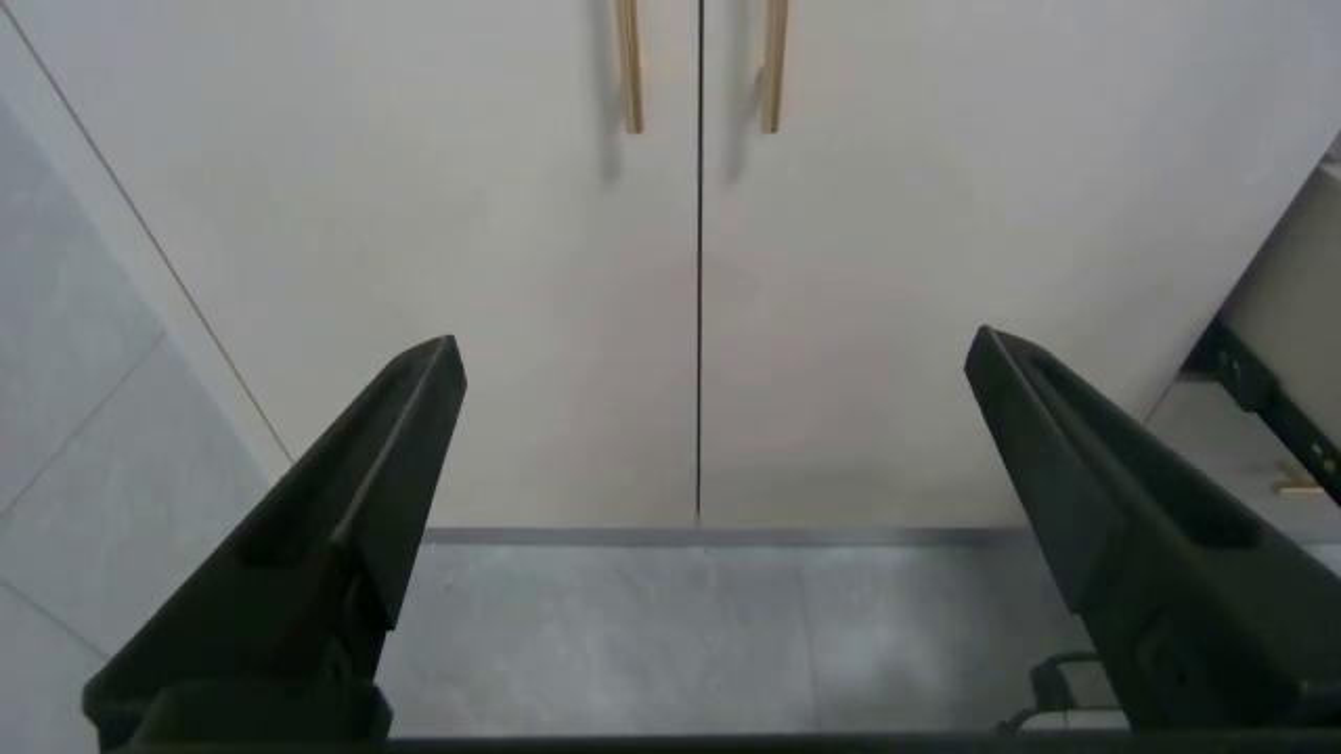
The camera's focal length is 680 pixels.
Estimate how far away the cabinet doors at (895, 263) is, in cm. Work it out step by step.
True size ~ 38.0 cm
Edge pixels: (705, 263), (1247, 263)
Apparent size = 1247 - 705 = 542 px
Distance from the camera = focal length * true size / apparent size = 680 * 38.0 / 542 = 47.7 cm
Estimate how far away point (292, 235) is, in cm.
44.6
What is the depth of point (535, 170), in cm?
41.3
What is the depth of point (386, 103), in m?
0.384
